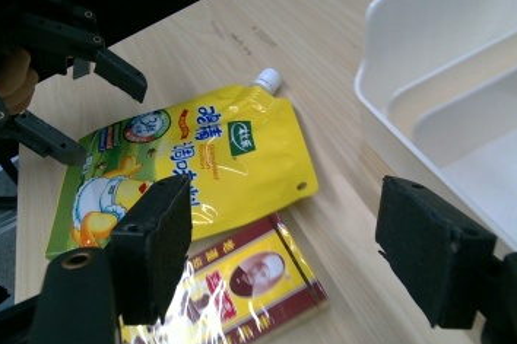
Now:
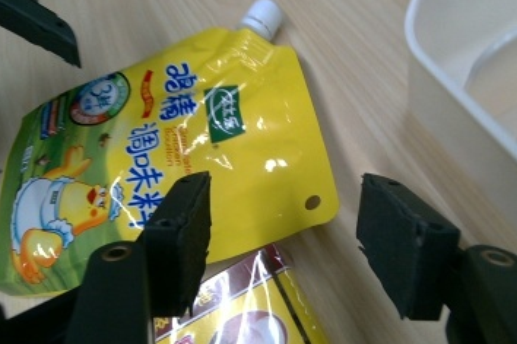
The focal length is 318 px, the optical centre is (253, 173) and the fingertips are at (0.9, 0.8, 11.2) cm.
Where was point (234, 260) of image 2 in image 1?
[249, 223]
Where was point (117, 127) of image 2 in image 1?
[161, 144]
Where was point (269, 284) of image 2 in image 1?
[272, 235]
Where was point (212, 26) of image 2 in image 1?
[231, 84]
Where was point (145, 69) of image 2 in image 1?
[182, 108]
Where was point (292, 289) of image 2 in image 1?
[288, 237]
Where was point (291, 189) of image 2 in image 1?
[287, 182]
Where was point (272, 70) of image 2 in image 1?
[274, 113]
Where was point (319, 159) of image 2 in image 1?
[306, 164]
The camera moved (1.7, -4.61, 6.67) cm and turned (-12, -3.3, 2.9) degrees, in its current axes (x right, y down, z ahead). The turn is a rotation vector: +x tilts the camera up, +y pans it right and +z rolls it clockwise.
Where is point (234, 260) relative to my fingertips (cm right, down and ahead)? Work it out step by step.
Same point in image 1: (249, 223)
Lens distortion: small
With the camera's turn undone = (249, 223) rotated by (12, 3.3, -2.9) degrees = (268, 156)
Disparity in y = 156 - 260 = -104 px
Pixels from centre = 156 - 173 = -17 px
Depth = (focal length * move down - pixels from centre * move ahead) / disparity = (318 * (-4.61) - (-17) * 6.67) / (-104) = (-1465.98 - (-113.39)) / (-104) = -1352.59 / (-104) = 13.0 cm
Right of the camera = (x - centre x) * depth / focal length = (234 - 253) * 13.0 / 318 = -0.8 cm
Down from the camera = (y - centre y) * depth / focal length = (260 - 173) * 13.0 / 318 = 3.6 cm
From the fingertips = (right, down, depth) - fingertips = (-0.8, 3.6, 13.0) - (0.9, 0.8, 11.2) = (-1.7, 2.8, 1.8) cm
If I closed now, would that point be between the fingertips? no
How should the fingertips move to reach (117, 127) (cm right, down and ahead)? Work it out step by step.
Same point in image 1: (161, 144)
Lens distortion: small
With the camera's turn undone = (161, 144) rotated by (12, 3.3, -2.9) degrees = (174, 80)
Disparity in x = 174 - 117 = 57 px
Pixels from centre = 174 - 253 = -79 px
Depth = (focal length * move right - pixels from centre * move ahead) / disparity = (318 * 1.7 - (-79) * 6.67) / 57 = (540.6 - (-526.93)) / 57 = 1067.53 / 57 = 18.7 cm
Right of the camera = (x - centre x) * depth / focal length = (117 - 253) * 18.7 / 318 = -8.0 cm
Down from the camera = (y - centre y) * depth / focal length = (127 - 173) * 18.7 / 318 = -2.7 cm
From the fingertips = (right, down, depth) - fingertips = (-8.0, -2.7, 18.7) - (0.9, 0.8, 11.2) = (-8.9, -3.5, 7.5) cm
If I closed now, would that point be between the fingertips? no
